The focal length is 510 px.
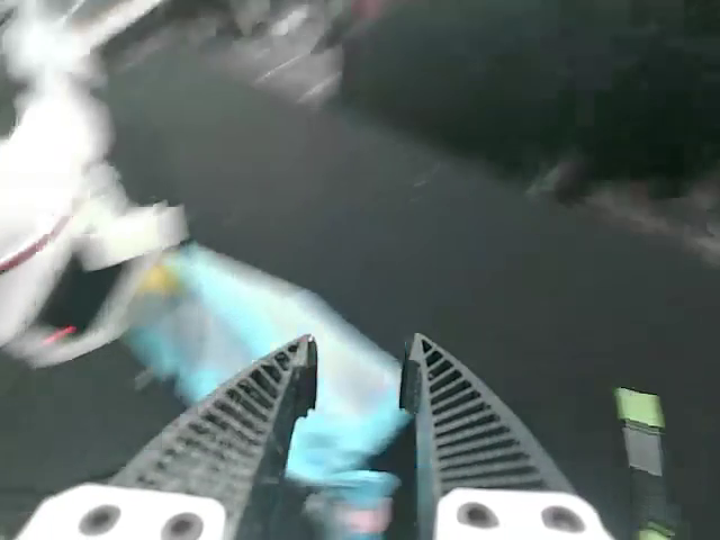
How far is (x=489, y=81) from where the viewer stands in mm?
733

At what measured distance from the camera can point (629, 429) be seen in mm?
350

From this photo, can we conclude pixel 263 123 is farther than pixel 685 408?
Yes

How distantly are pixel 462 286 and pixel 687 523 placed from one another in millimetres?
218

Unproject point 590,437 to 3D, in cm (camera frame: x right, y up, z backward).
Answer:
(16.1, -11.7, -34.8)

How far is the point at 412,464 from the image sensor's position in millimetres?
336

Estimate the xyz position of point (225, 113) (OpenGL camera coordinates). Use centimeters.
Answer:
(-15.1, 17.9, -60.5)

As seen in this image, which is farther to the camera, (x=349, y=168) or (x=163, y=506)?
(x=349, y=168)

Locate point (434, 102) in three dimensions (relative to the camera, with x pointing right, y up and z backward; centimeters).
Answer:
(12.4, 24.6, -77.9)

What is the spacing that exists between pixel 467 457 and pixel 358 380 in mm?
292

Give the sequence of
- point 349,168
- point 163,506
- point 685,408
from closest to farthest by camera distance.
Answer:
point 163,506 < point 685,408 < point 349,168

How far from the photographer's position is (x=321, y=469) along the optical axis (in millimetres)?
332

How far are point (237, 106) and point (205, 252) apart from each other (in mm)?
234

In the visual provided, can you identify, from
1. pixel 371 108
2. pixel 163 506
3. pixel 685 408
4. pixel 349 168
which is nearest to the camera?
pixel 163 506

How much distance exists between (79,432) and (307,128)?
0.381 metres

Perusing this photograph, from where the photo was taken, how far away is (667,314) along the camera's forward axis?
0.410 meters

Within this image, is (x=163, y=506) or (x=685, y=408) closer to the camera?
(x=163, y=506)

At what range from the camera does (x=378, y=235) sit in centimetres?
47.4

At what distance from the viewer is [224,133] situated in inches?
22.87

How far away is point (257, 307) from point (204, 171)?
19.6 centimetres

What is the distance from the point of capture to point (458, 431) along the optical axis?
0.304ft

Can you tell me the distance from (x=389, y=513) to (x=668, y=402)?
0.214m

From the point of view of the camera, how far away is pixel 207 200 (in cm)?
50.9
